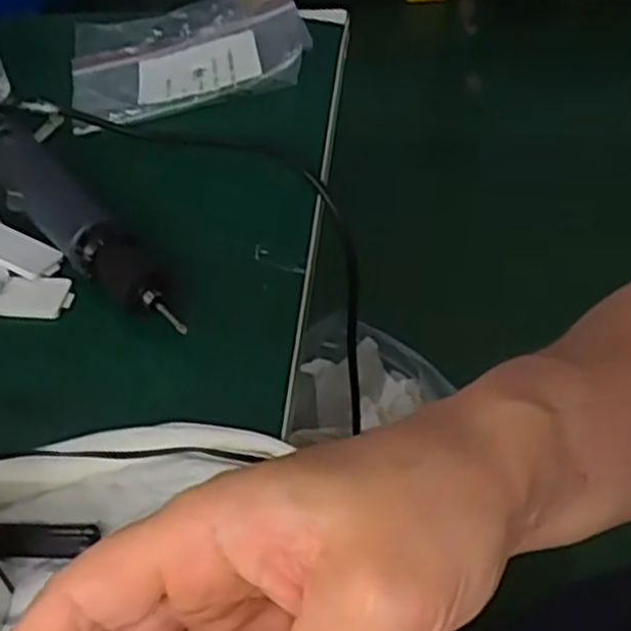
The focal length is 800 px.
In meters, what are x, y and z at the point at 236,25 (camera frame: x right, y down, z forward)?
(-0.068, -0.248, 0.699)

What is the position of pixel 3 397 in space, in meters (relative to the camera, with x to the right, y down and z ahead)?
(-0.176, 0.046, 0.441)

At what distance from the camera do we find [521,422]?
0.220m

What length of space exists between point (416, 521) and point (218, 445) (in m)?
0.223

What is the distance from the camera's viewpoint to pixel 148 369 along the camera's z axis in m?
0.451

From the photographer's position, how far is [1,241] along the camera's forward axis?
1.681ft

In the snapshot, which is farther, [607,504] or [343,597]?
[607,504]

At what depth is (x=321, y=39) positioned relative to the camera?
732 millimetres

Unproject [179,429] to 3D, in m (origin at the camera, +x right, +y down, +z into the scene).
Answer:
(-0.068, 0.057, 0.395)

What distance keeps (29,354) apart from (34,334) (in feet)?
0.049

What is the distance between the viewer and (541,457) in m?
0.219

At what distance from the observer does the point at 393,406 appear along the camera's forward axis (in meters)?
0.901

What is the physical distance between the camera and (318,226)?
1.747 ft

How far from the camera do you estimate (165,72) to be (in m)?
0.661

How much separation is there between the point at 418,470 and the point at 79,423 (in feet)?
0.911

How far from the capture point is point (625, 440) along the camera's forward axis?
0.255m

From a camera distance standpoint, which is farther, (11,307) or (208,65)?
(208,65)

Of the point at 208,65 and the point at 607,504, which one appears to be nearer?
the point at 607,504

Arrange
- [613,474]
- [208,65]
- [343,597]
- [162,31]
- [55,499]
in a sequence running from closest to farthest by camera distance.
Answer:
1. [343,597]
2. [613,474]
3. [55,499]
4. [208,65]
5. [162,31]

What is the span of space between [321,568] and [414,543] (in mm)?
22

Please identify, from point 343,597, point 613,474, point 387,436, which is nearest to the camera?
point 343,597

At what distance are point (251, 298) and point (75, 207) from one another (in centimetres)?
13.3

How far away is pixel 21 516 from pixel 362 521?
25.4 cm
